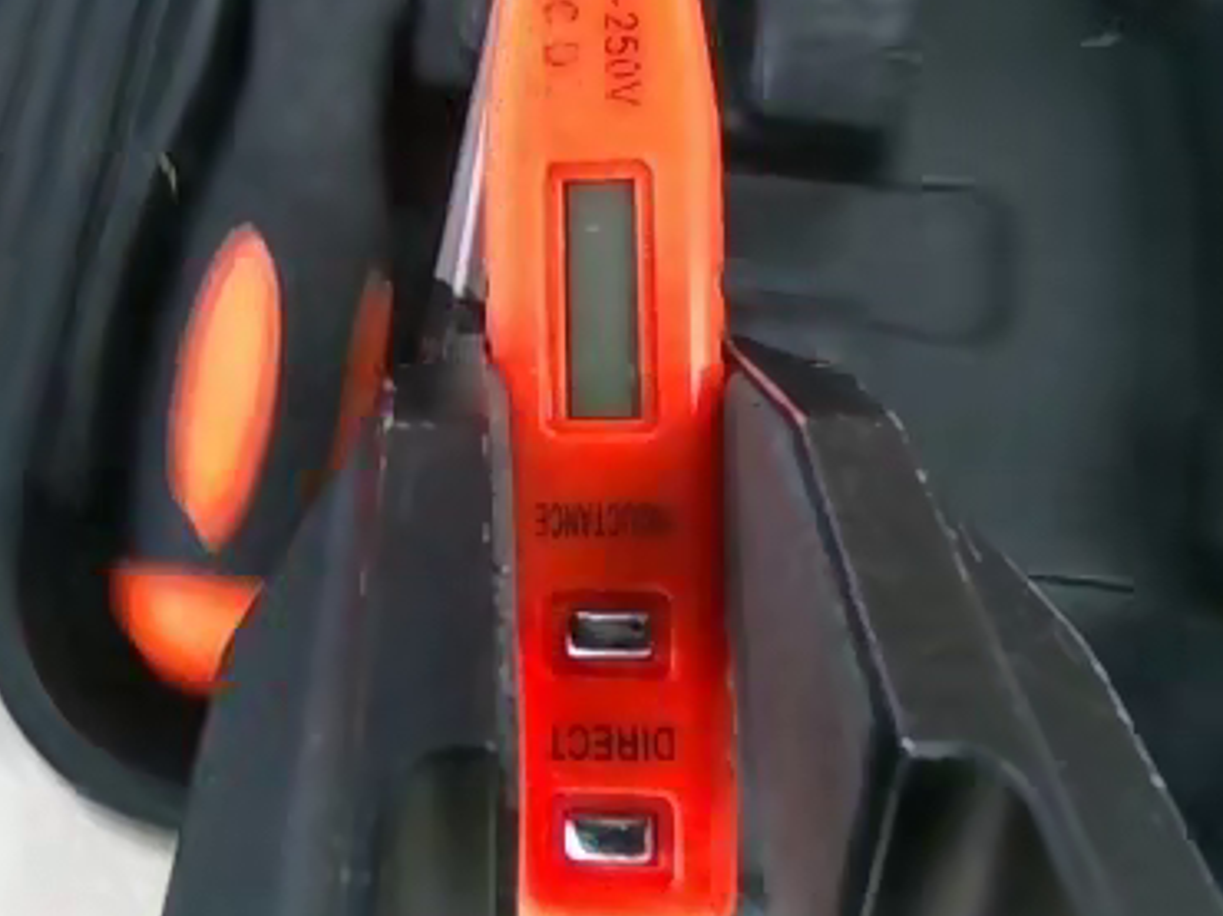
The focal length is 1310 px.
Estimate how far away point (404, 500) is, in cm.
7.2
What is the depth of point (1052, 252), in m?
0.143
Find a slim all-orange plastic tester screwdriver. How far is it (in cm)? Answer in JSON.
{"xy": [590, 150], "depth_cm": 9.4}
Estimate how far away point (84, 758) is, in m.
0.112
